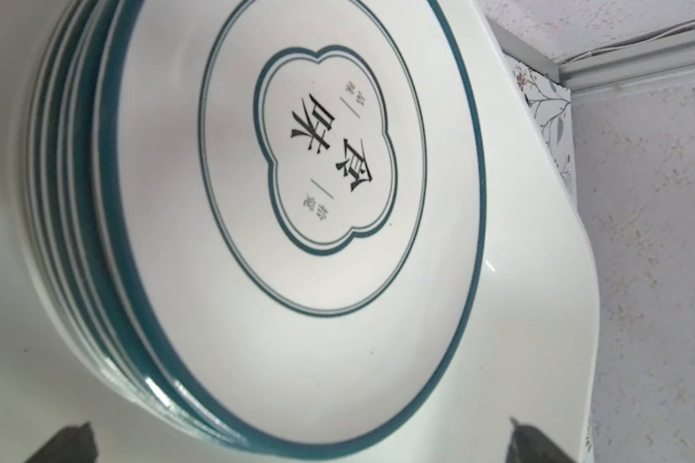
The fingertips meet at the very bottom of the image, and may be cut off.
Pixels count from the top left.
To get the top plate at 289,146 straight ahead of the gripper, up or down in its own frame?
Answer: up
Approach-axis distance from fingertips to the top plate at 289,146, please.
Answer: about 0.086 meters
